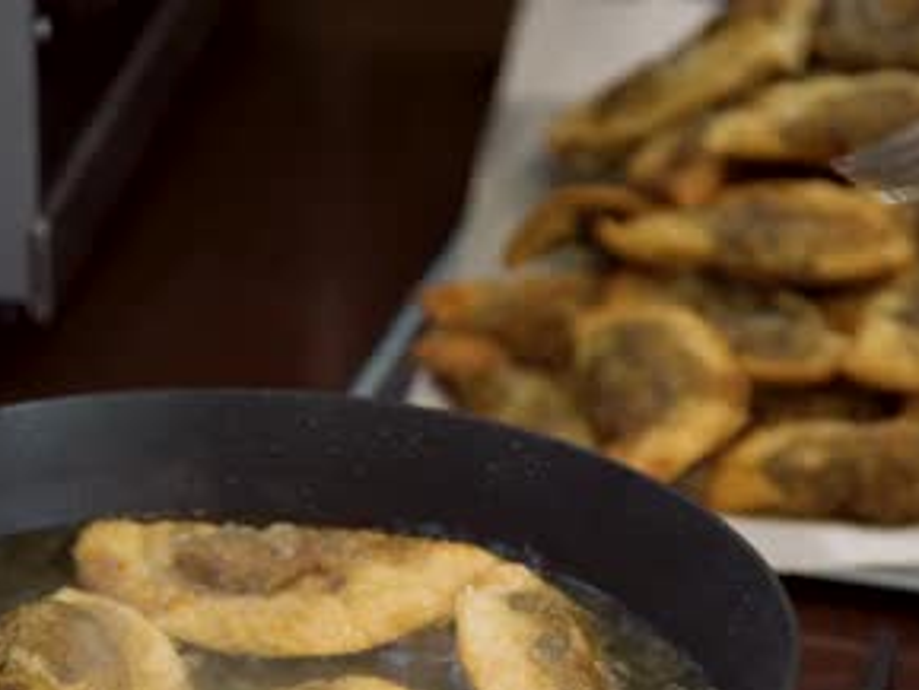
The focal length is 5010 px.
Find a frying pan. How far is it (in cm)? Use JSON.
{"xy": [208, 478], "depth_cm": 129.4}
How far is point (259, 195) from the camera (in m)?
1.861
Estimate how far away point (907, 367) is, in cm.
161.2
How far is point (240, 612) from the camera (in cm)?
124.8
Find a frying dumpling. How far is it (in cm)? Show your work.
Location: (278, 583)
Edge pixels: (77, 570), (484, 570)
Size in the image = 484 - 77 = 407 px
Physical size ≈ 10.2 cm
Depth = focal length · physical size / size in the image = 5010 · 10.2 / 407 = 125.6 cm
